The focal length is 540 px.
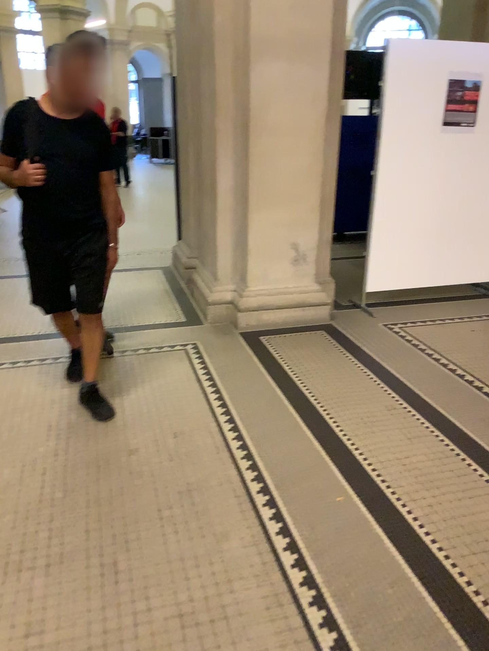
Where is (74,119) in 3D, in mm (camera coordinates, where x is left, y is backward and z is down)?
(785, -2504, -921)

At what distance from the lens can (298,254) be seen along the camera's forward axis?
13.0ft

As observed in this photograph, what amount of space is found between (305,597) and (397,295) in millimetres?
3281

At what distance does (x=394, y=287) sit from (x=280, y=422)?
2.10 metres

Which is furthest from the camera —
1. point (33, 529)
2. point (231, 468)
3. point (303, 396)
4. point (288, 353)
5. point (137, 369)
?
point (288, 353)

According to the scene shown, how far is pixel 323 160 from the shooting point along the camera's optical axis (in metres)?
3.79

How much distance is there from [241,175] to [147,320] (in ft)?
4.09

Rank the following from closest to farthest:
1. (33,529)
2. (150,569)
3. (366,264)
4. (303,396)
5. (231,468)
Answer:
(150,569) → (33,529) → (231,468) → (303,396) → (366,264)

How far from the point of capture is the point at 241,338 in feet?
12.1

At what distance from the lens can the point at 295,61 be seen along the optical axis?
136 inches

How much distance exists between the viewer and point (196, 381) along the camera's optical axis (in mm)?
3098

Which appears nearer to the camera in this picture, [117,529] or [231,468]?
[117,529]

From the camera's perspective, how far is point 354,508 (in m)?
2.08

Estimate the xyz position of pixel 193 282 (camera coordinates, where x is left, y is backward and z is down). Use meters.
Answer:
(0.39, -4.18, -0.28)

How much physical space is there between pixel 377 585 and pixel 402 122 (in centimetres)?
324

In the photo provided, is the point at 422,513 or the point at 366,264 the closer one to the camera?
the point at 422,513

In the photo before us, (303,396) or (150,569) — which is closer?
(150,569)

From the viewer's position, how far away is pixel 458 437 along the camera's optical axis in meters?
2.56

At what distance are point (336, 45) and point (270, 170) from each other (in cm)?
89

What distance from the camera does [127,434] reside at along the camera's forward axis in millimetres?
2562

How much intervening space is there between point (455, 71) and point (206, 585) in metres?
3.80

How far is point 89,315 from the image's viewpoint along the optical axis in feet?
8.91

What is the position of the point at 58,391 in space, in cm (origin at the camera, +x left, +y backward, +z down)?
(101, -296, 40)
